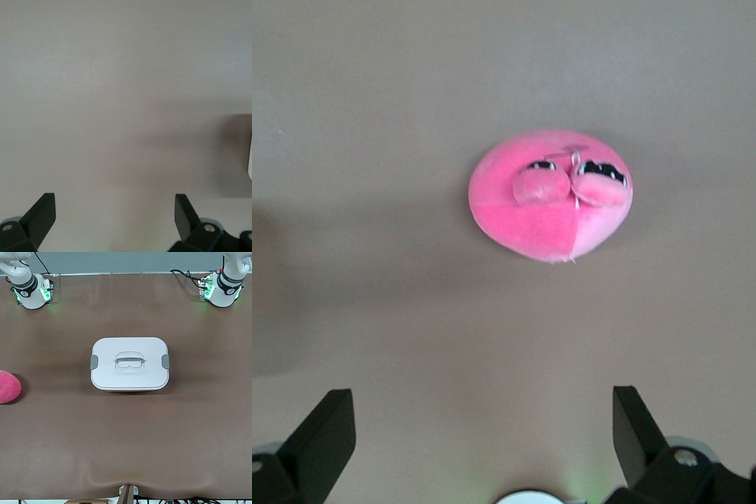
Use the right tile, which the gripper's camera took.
Input: By how much should the gripper move forward to bring its tips level with the toy at pixel (543, 204) (cm)?
Output: 25.8cm
Input: To line the hand up with the toy at pixel (543, 204), how far left or right, and how far up or down (cm)?
Output: 4.2cm to the right and 5.8cm up
